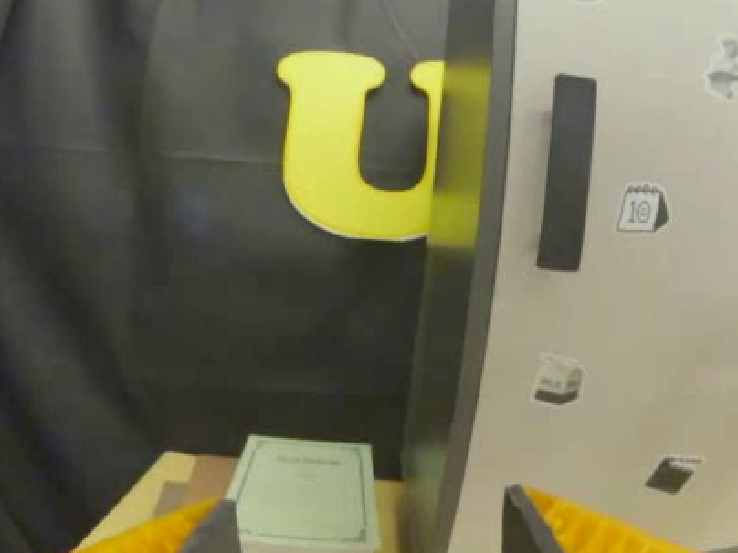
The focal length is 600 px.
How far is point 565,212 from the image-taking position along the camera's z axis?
0.430 meters

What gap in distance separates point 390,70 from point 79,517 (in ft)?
3.880

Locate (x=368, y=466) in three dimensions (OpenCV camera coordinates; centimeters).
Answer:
(-0.2, 31.8, 81.7)

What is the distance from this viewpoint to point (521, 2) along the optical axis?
15.68 inches

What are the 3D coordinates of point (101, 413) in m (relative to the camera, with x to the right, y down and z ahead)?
(-0.498, 0.304, 0.993)

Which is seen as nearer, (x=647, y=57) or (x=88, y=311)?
(x=647, y=57)

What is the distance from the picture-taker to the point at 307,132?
0.917 m

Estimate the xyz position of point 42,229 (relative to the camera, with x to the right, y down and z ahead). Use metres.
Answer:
(-0.582, -0.081, 0.925)

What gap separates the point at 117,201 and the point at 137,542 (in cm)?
91.4

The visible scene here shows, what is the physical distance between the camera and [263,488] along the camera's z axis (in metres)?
0.727

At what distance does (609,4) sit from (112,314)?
3.019 feet

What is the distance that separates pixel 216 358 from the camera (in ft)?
3.222

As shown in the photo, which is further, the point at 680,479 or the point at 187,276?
the point at 187,276

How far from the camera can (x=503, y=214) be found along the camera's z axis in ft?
1.407

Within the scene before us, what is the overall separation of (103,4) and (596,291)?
96.9cm

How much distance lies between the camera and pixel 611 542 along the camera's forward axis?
11.7 cm

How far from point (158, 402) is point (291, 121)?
0.613 metres

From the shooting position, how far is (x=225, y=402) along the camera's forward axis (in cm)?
99.8

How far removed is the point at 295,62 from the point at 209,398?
676 millimetres

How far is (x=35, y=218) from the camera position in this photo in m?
0.921

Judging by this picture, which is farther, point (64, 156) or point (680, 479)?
point (64, 156)
